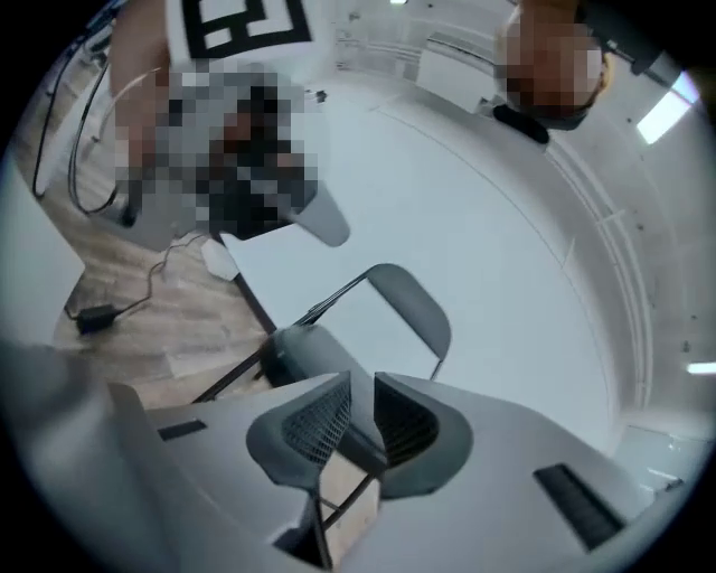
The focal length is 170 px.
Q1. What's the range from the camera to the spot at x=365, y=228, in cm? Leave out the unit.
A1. 103.4

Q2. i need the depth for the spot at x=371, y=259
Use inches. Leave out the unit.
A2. 39.6

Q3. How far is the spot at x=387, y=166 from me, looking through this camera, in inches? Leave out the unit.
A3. 43.5

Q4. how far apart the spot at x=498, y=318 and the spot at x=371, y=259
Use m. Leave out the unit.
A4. 0.928

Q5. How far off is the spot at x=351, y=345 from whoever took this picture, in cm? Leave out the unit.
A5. 90.8

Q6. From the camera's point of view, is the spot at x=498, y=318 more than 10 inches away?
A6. yes

